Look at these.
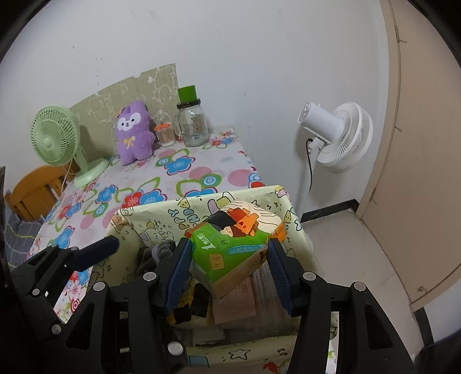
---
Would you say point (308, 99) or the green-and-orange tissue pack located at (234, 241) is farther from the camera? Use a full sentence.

In terms of distance to the camera, between point (308, 99) and the green-and-orange tissue pack located at (234, 241) the larger belongs to point (308, 99).

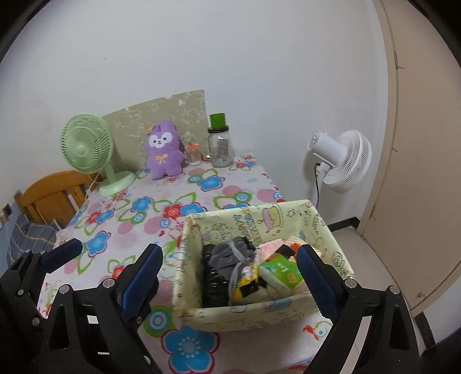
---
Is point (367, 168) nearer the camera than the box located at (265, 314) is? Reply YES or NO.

NO

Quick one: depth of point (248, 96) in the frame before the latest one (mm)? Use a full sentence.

Point (248, 96) in the frame before the latest one appears at a camera distance of 586 millimetres.

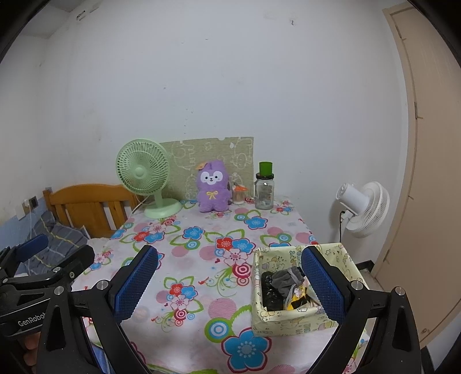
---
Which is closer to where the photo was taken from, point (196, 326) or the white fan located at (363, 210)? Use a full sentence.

For point (196, 326) versus the white fan located at (363, 210), closer to the camera is point (196, 326).

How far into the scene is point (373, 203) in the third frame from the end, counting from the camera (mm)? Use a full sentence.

Looking through the camera, point (373, 203) in the third frame from the end is about 915 millimetres away.

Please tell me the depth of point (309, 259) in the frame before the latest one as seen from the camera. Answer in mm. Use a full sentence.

The camera's distance to point (309, 259) in the frame before the latest one comes out to 94 millimetres.

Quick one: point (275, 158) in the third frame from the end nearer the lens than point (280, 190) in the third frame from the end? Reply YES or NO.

NO

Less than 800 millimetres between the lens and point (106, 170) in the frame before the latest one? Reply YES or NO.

YES

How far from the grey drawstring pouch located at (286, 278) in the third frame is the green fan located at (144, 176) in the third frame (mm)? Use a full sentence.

The segment joining the green fan located at (144, 176) in the third frame and the grey drawstring pouch located at (286, 278) in the third frame has a length of 549 millimetres.

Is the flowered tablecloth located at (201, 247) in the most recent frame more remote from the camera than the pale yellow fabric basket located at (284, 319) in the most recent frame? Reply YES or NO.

YES

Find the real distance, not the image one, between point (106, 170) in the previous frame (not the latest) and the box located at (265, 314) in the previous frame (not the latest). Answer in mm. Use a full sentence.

Taking depth into account, point (106, 170) in the previous frame (not the latest) and the box located at (265, 314) in the previous frame (not the latest) are 713 millimetres apart.

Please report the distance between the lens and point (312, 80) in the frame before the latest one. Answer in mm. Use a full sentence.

The distance from the camera to point (312, 80) in the frame before the latest one is 604 millimetres.

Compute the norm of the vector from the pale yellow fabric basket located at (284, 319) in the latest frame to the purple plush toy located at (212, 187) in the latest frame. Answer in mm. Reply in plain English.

Straight-line distance, the pale yellow fabric basket located at (284, 319) in the latest frame to the purple plush toy located at (212, 187) in the latest frame: 579 millimetres.

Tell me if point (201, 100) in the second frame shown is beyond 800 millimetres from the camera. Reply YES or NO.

NO

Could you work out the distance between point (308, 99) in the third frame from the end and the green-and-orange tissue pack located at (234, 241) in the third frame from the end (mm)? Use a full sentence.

The distance of point (308, 99) in the third frame from the end from the green-and-orange tissue pack located at (234, 241) in the third frame from the end is about 740 millimetres.

